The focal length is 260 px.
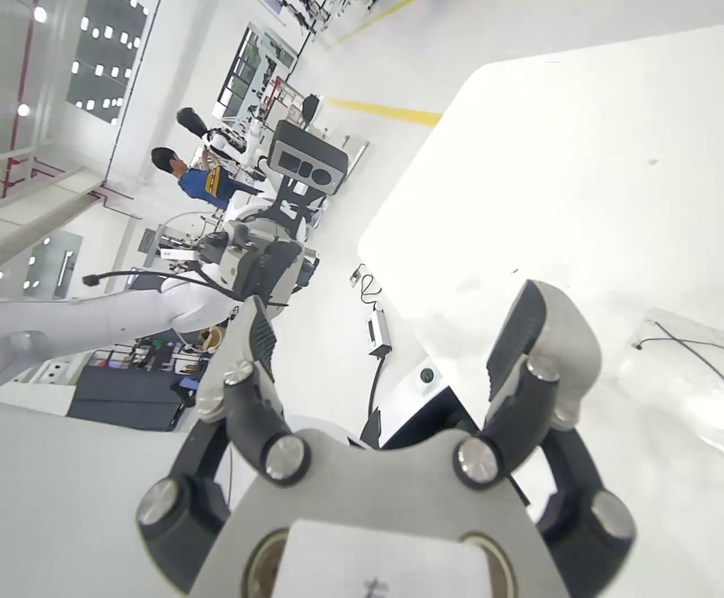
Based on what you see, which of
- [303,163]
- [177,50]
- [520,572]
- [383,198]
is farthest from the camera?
[177,50]

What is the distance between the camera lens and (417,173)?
27.31 inches

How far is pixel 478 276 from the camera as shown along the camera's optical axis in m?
0.449

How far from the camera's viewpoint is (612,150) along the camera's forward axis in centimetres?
35.6

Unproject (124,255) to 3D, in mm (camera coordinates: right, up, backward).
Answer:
(-5536, 528, -5390)

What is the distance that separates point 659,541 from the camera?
22.2 cm

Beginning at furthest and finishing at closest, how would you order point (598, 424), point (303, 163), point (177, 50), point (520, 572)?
1. point (177, 50)
2. point (598, 424)
3. point (303, 163)
4. point (520, 572)

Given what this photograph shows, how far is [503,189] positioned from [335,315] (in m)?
1.796

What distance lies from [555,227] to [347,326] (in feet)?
5.495

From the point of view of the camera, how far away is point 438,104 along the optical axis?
1982mm

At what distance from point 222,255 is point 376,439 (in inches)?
35.88

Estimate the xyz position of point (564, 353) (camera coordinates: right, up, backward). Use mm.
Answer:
(52, -21, -72)

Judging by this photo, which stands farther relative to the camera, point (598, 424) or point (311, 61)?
point (311, 61)

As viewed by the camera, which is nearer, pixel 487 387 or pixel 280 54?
pixel 487 387

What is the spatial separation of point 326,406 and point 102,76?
7.934 meters

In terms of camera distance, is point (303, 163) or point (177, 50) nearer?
point (303, 163)

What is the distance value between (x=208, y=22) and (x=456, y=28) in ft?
21.646

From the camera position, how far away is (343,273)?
7.283 ft

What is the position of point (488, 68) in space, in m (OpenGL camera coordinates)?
(0.257, 0.517, -0.618)

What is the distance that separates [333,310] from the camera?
2131 millimetres

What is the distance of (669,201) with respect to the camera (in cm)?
29.4

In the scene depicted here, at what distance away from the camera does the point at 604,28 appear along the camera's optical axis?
1.170 metres

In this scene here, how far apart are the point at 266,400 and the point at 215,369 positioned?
23 mm
